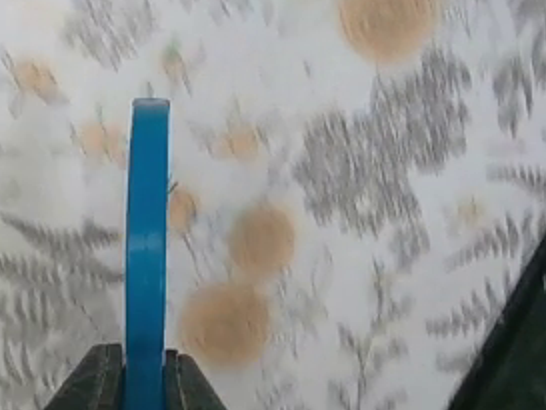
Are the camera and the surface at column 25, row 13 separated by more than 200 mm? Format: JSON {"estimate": true}
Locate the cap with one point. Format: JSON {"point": null}
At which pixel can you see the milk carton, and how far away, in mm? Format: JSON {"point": null, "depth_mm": null}
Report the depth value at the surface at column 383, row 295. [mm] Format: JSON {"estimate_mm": 354}
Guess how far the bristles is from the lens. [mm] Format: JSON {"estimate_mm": null}
